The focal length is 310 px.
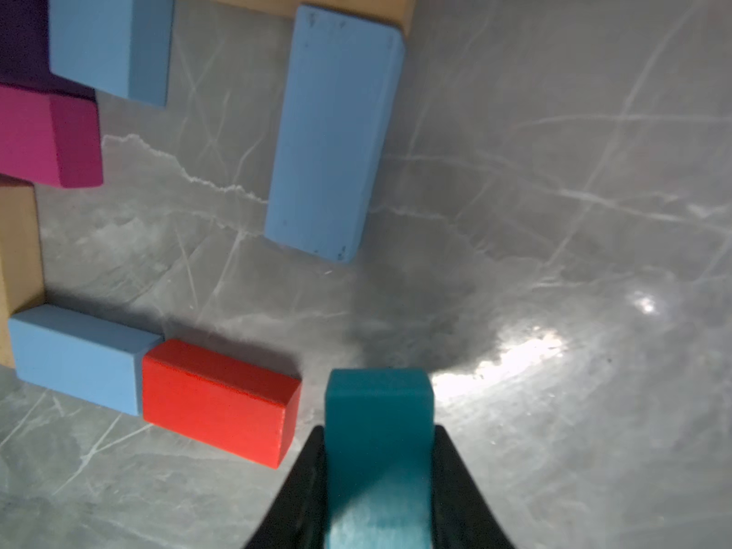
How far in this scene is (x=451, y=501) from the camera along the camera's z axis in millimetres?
68

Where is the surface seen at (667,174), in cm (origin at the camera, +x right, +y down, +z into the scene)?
(8.4, -2.6, 8.7)

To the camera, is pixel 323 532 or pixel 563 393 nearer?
pixel 323 532

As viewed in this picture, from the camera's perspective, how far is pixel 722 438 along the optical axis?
0.103 meters

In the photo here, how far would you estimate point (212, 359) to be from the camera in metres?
0.125

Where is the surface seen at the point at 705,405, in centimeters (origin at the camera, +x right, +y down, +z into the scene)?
(10.9, 3.9, 10.2)

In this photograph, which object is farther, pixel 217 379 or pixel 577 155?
pixel 217 379

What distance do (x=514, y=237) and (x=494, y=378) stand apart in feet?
0.156

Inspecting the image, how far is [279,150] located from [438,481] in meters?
0.093

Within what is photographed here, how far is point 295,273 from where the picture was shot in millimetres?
114

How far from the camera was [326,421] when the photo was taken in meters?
0.079

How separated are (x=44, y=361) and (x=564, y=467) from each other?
0.212 m

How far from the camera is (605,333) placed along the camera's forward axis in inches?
3.98

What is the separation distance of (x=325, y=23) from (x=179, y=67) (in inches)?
2.27

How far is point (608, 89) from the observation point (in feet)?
0.276

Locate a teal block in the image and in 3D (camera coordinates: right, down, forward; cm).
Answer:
(378, 404), at (0.3, 3.1, 7.9)

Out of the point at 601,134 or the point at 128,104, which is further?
the point at 128,104

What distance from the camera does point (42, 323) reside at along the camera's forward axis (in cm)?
12.5

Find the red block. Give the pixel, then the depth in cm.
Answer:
(217,399), 11.8 cm
